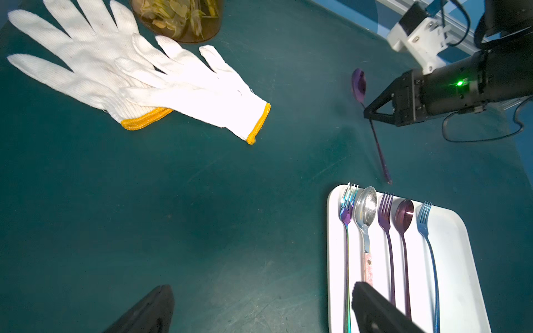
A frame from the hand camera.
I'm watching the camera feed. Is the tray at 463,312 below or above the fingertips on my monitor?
Below.
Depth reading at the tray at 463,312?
303 millimetres.
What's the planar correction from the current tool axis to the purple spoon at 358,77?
181 millimetres to the right; 82 millimetres up.
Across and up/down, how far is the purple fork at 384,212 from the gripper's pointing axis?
197 millimetres to the right; 103 millimetres down.
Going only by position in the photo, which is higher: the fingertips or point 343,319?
The fingertips.
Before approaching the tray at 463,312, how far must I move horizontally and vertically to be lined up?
327 millimetres to the right; 238 millimetres down.
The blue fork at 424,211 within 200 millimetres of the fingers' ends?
Nope.
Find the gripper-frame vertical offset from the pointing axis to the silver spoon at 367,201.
74 millimetres down.
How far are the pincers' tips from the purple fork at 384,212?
288 millimetres.
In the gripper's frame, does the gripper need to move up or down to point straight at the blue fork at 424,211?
Down.
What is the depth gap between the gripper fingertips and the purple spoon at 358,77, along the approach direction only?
335 millimetres.
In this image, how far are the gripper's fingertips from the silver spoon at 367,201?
241 millimetres.
